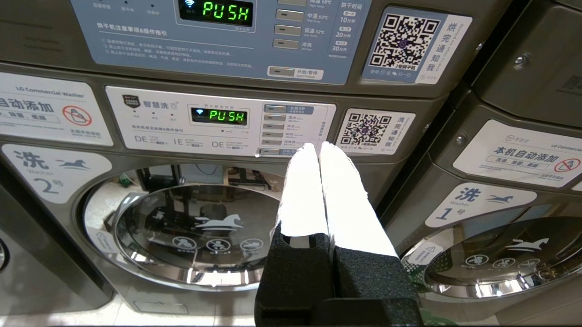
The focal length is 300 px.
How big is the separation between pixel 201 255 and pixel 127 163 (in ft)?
1.197

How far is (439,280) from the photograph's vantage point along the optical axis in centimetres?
86.5

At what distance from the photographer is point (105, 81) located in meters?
0.357

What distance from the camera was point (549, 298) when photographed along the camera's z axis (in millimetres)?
894

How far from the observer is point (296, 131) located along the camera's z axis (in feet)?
1.418

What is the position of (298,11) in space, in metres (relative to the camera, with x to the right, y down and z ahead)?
(0.008, -0.151, 0.301)

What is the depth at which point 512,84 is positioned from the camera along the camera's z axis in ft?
1.303

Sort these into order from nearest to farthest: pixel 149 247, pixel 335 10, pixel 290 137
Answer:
pixel 335 10 < pixel 290 137 < pixel 149 247

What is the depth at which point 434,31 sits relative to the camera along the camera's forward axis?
33.7cm

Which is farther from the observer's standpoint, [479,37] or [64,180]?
[64,180]

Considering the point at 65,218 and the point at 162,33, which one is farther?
the point at 65,218

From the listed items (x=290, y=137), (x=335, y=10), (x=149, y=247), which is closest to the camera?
(x=335, y=10)

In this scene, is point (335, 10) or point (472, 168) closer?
point (335, 10)

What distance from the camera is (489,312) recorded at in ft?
3.318

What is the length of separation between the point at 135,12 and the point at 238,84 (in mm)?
124

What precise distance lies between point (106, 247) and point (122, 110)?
43.7 centimetres

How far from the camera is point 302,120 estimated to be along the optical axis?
1.363 feet

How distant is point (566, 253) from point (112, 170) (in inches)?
39.47

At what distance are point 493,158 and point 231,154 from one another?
41.4 centimetres

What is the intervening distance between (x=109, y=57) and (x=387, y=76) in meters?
0.320

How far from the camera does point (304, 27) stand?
315 millimetres

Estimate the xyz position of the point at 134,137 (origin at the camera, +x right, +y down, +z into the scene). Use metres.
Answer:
(-0.217, -0.036, 0.427)

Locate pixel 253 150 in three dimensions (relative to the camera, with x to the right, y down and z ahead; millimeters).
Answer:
(-55, -19, 455)
